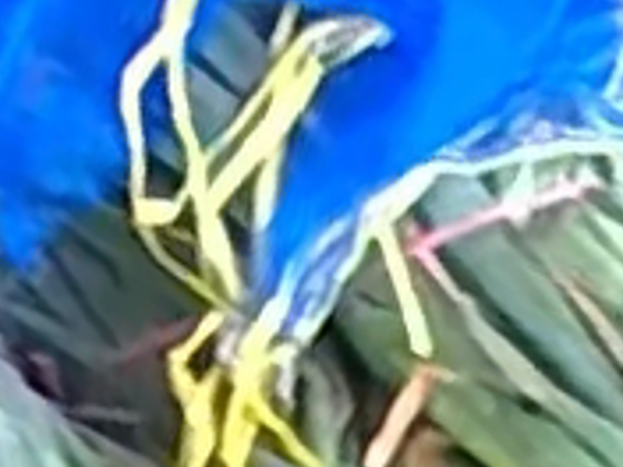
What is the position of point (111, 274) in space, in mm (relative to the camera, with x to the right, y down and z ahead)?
(-172, 35, 1729)

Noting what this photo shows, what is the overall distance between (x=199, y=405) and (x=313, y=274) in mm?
129

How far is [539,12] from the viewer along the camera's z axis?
153.8 cm

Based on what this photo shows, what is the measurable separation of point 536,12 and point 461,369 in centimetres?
28.2

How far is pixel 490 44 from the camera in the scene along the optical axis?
1478 millimetres

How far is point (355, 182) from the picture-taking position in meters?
1.50

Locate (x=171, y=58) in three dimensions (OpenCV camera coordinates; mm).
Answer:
(-106, -133, 1532)

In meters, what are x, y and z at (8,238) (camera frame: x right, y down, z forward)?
(-0.264, 0.005, 1.755)

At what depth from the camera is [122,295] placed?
1.73 meters

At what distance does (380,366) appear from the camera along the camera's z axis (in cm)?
148.4

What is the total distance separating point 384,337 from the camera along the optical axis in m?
1.49

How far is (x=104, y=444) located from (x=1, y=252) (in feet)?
1.02

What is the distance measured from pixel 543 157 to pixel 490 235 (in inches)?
2.86

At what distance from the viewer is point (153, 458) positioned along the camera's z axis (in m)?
1.55

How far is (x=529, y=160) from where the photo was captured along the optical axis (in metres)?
1.52

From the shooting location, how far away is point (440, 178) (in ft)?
4.94

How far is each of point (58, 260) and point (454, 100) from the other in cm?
42.8
